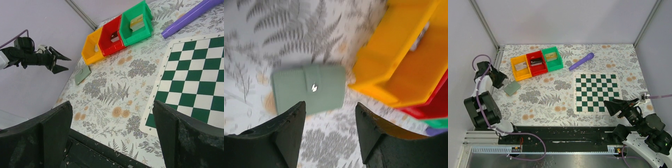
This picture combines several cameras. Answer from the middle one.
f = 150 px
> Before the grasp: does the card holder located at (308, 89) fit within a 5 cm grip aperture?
No
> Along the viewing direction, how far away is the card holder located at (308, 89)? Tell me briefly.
Around 21.4 cm.
